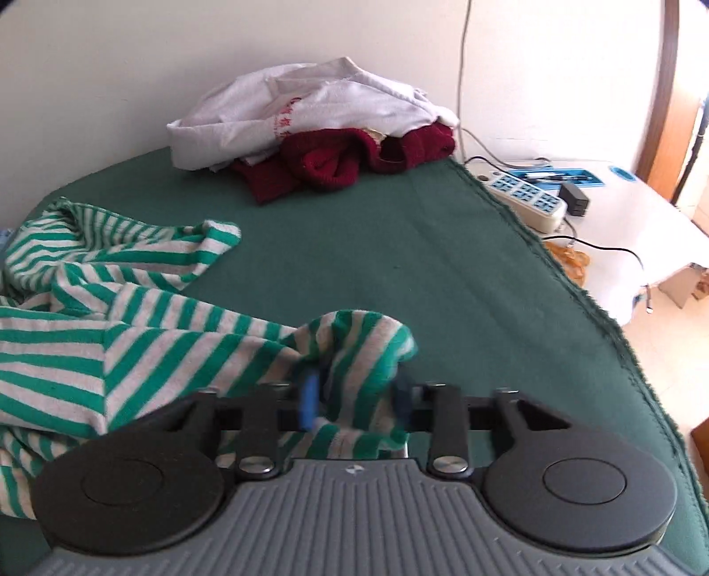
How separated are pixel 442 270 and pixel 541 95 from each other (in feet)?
2.126

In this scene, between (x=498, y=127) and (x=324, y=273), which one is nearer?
(x=324, y=273)

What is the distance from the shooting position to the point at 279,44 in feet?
1.394

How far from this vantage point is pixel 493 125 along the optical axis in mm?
607

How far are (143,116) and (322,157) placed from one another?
1.346ft

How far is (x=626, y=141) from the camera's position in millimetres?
678

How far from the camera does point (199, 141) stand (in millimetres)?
317

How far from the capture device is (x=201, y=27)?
36.2 centimetres

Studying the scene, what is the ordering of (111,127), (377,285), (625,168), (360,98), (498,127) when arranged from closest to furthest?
(377,285) < (360,98) < (111,127) < (498,127) < (625,168)

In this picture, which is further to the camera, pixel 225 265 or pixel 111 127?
pixel 111 127

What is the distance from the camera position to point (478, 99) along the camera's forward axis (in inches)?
22.09

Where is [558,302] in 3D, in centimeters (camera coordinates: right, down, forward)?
(13.4, 0.9, 19.7)

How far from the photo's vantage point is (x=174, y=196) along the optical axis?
0.342 metres

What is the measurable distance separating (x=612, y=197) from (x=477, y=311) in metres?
0.642

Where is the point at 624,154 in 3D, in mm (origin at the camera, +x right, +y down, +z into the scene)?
(809, -416, 709)

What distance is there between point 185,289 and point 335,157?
0.193 metres

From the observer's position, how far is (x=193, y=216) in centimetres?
29.8

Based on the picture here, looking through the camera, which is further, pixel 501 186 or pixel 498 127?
pixel 498 127

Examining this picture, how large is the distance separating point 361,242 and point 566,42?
72.7 centimetres

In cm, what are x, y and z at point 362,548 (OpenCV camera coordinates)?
(0.0, 3.5, 3.5)

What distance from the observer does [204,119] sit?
32.5cm

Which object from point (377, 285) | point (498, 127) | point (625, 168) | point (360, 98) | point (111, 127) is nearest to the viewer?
point (377, 285)

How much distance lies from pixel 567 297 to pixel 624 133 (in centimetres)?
90.9
